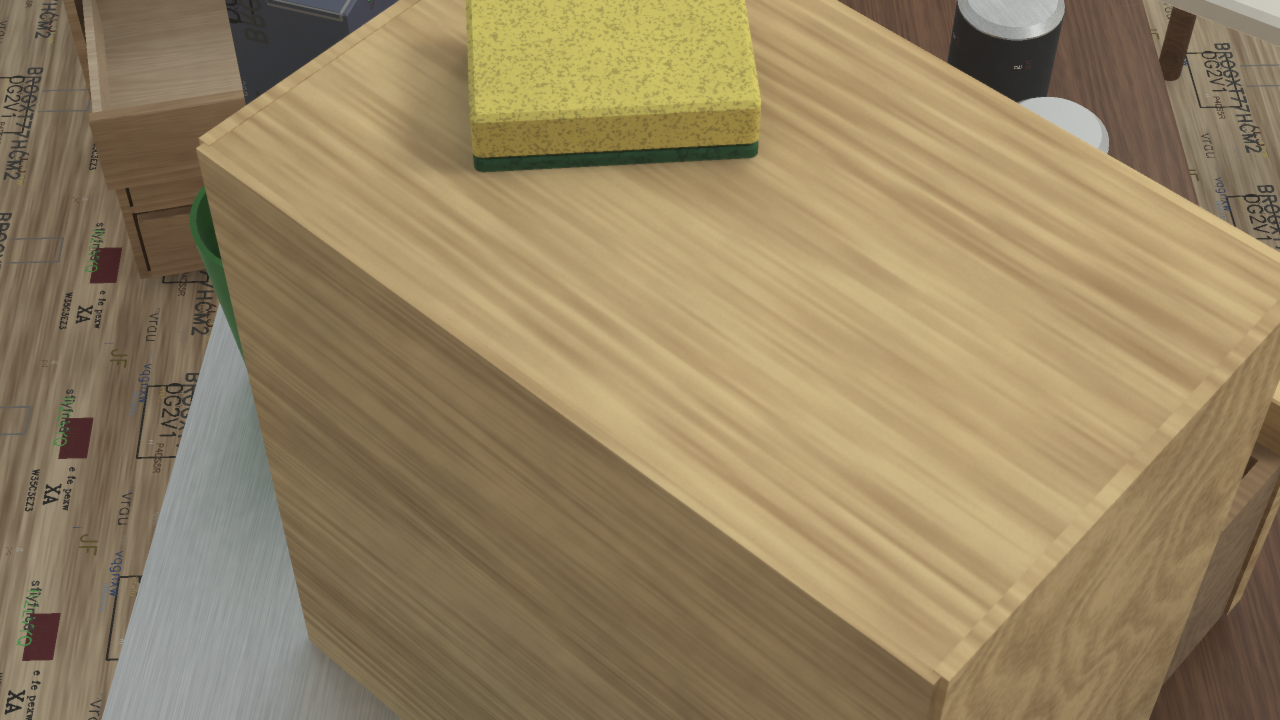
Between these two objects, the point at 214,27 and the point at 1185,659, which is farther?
the point at 214,27

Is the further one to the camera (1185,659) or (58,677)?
(58,677)

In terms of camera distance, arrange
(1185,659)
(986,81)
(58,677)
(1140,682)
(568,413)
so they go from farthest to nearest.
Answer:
(58,677)
(986,81)
(1185,659)
(1140,682)
(568,413)

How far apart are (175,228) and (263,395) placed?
4.536ft

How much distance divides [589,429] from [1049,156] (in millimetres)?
193

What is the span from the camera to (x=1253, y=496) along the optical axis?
851 millimetres

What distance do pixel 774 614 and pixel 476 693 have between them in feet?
0.829

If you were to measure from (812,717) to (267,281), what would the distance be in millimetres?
248

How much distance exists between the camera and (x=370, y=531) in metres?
0.812

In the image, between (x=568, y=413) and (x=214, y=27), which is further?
(x=214, y=27)

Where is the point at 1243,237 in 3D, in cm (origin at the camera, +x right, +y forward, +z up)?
(20.0, 69.1, 4.1)

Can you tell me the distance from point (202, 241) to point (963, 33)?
385mm

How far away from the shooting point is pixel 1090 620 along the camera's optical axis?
680 mm

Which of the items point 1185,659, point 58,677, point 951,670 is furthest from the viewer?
point 58,677

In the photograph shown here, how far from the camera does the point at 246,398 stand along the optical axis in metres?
1.041

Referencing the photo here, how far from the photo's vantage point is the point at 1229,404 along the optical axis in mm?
666

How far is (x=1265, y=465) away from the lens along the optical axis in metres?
0.860

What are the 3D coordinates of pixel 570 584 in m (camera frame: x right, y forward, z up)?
(-0.024, 0.708, -0.076)

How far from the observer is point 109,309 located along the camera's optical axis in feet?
7.128

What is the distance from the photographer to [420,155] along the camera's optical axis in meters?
0.705

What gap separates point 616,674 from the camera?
2.385ft

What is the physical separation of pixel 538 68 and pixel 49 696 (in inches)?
53.16

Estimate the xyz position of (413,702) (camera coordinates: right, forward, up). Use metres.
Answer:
(-0.098, 0.901, -0.148)
